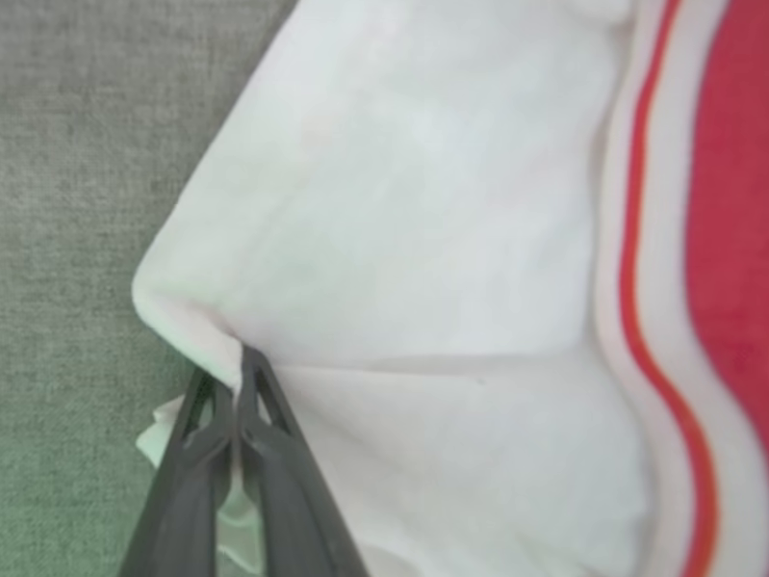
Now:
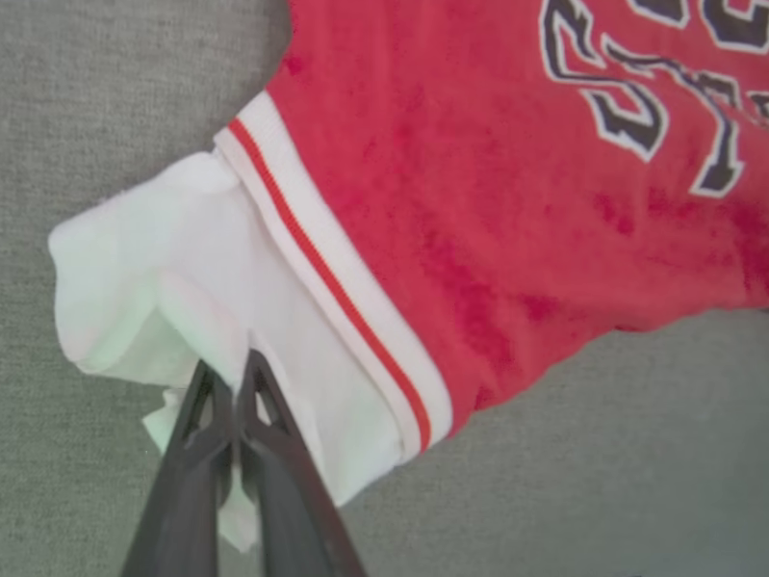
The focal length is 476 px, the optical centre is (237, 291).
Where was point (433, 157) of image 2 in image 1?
out of view
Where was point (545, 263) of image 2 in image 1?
out of view
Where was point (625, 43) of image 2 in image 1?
out of view
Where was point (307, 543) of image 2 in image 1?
on the gripper
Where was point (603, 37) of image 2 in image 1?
out of view
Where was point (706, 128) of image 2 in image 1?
out of view
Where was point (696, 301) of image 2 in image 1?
out of view
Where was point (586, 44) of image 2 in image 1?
out of view
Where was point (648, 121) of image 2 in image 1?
out of view
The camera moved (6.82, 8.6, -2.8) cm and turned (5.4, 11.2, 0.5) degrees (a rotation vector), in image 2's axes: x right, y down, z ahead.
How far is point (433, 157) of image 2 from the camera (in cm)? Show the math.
In image 1: out of view, so can't triangulate
Depth ≈ 12.9 cm
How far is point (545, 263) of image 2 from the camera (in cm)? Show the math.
In image 1: out of view, so can't triangulate
Depth ≈ 13.1 cm
